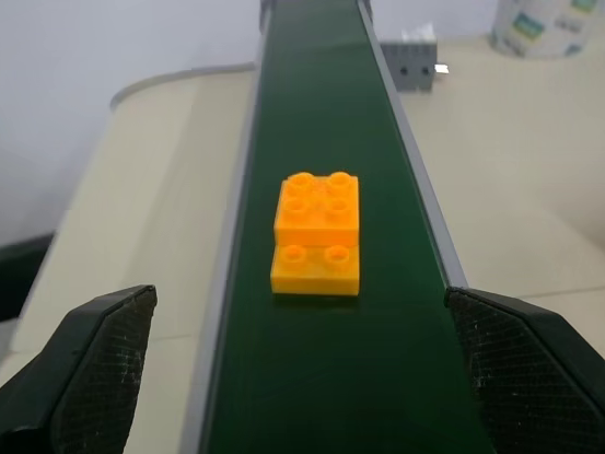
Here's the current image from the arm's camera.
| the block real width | 2.8cm |
